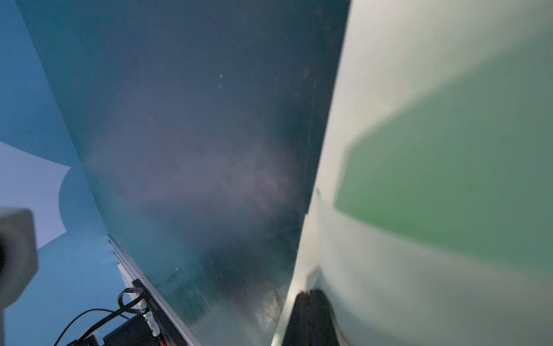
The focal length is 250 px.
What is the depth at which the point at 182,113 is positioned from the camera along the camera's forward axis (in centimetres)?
12.5

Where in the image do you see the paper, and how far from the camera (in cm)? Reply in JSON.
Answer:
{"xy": [487, 187], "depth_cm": 4.2}

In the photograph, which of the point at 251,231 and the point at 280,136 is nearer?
the point at 280,136

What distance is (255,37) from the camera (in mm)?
74

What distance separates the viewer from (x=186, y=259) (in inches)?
8.25

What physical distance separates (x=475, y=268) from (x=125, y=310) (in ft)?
1.677

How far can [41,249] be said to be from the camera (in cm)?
56.4

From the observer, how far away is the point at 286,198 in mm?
90

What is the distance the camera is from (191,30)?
0.097 m

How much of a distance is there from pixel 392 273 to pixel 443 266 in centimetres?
1.4

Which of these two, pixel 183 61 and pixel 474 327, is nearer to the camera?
pixel 474 327

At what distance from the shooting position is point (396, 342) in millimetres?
71

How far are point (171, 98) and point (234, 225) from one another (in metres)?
0.066

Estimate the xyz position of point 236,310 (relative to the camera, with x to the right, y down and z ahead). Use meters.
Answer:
(-0.024, 0.080, 0.164)

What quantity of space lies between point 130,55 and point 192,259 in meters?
0.132

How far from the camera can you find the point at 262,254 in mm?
116

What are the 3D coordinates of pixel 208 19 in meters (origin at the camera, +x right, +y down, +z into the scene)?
(-0.023, -0.050, 0.087)

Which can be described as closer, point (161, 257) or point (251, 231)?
point (251, 231)
